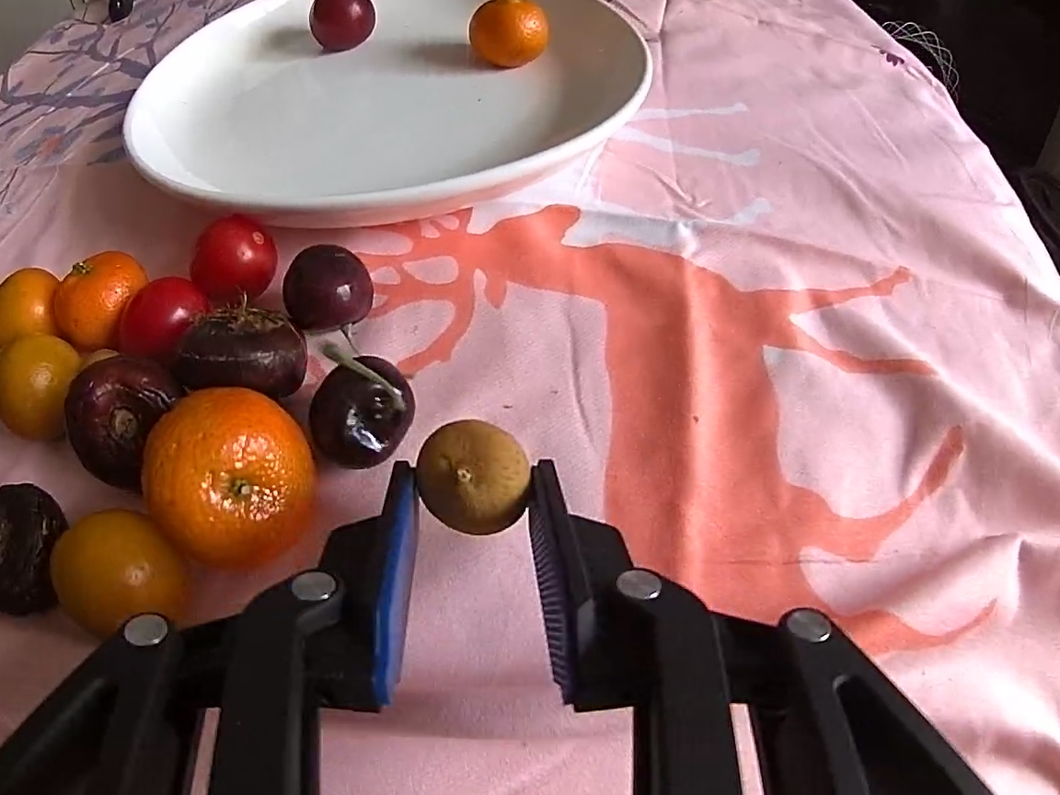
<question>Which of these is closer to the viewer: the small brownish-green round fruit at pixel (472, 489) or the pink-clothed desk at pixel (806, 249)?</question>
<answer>The small brownish-green round fruit sits closer.</answer>
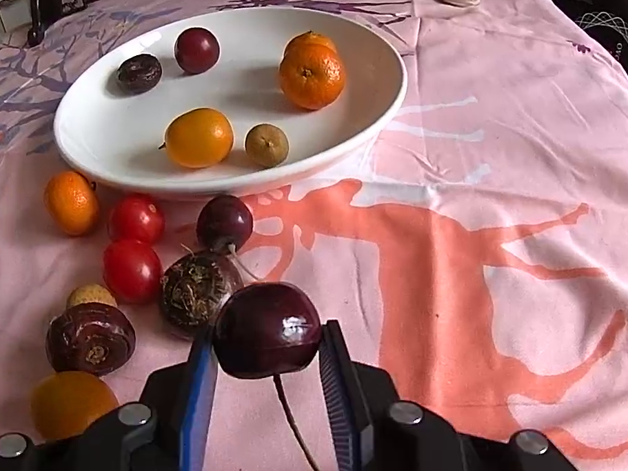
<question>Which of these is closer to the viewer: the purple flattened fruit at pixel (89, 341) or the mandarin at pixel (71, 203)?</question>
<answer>The purple flattened fruit sits closer.</answer>
